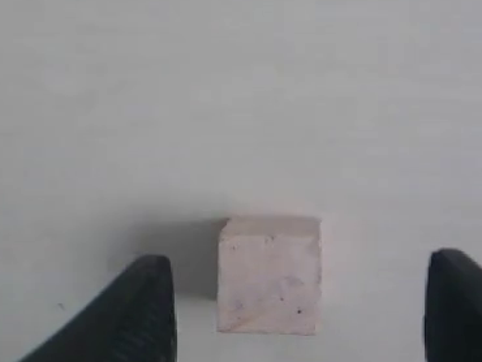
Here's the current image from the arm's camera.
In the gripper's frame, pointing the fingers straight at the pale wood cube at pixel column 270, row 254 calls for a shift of 0.01 m to the left and 0.06 m down.
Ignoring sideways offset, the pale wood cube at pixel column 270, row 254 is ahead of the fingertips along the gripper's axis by 0.11 m.
